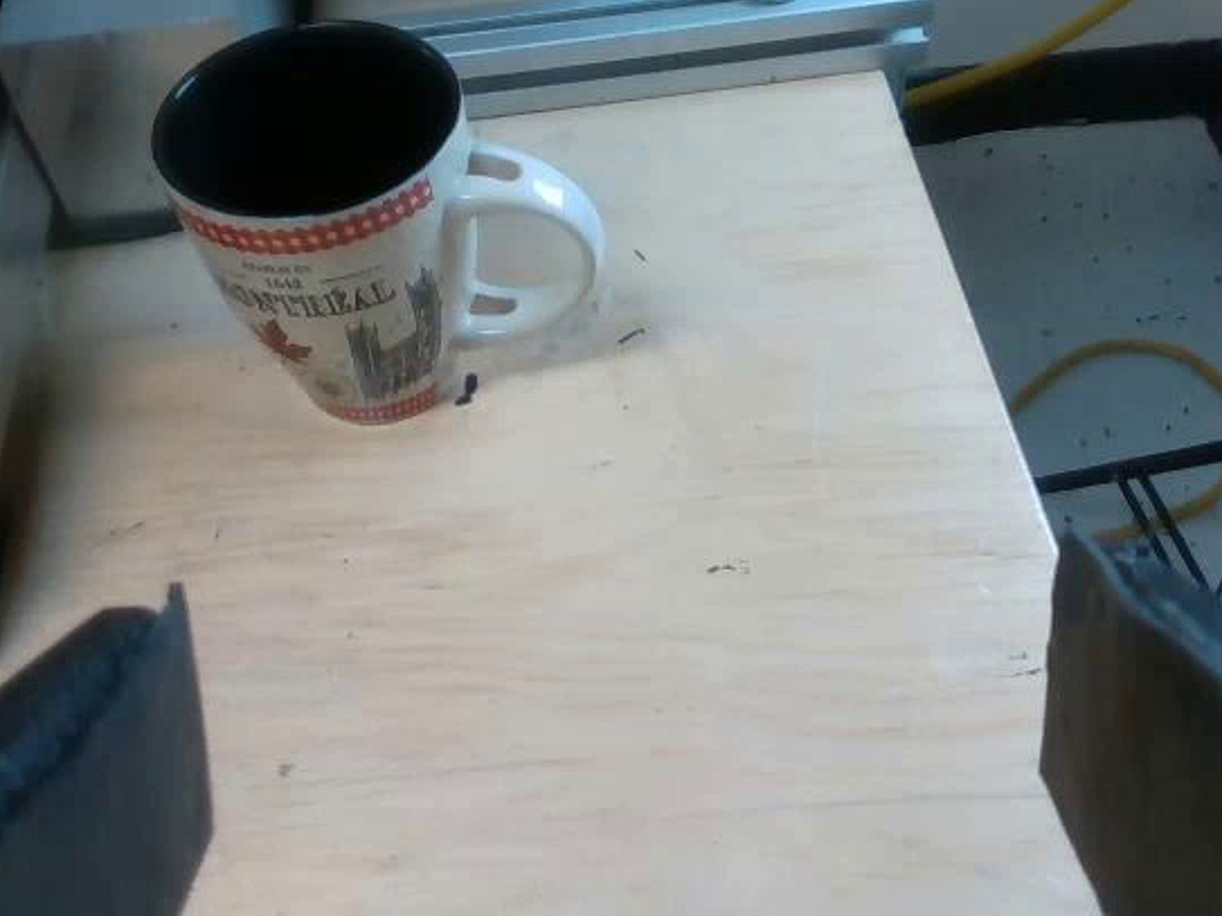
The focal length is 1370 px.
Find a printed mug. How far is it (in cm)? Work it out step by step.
Pixel: (320, 160)
Edges: (257, 34), (472, 342)
Apparent size = sqrt((472 - 257)^2 + (342 - 34)^2) = 376 px
Actual size ≈ 10.6 cm
Distance from the camera = focal length * actual size / apparent size = 1370 * 10.6 / 376 = 38.6 cm
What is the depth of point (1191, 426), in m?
1.32
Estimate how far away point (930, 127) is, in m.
1.58
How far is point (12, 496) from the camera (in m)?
0.42
